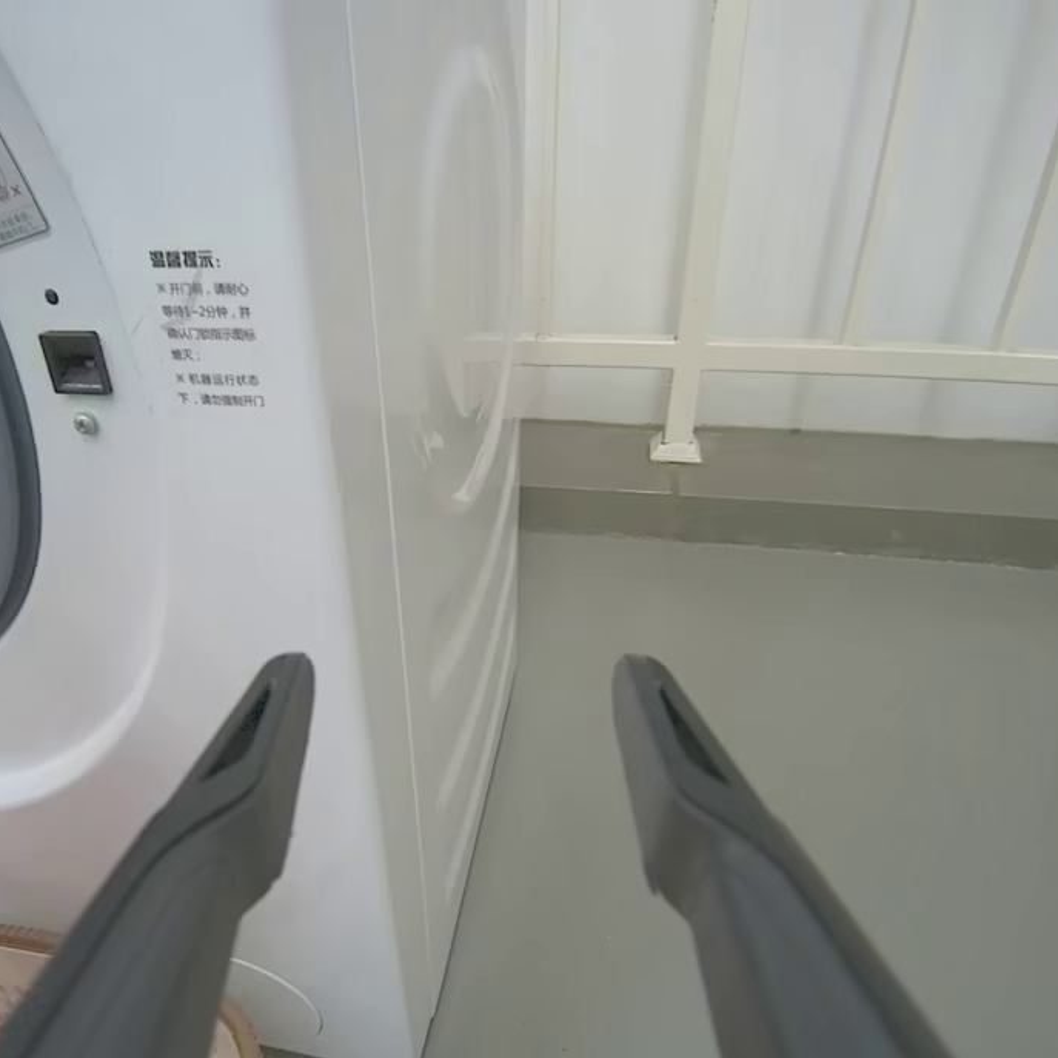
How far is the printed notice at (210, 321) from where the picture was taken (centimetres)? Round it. Its depth is about 22 cm.
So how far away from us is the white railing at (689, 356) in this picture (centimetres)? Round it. About 95 cm from the camera.
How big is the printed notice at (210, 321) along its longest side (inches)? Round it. It's 2 in long.
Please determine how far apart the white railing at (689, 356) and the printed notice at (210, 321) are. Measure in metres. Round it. Somewhere around 0.85 m.
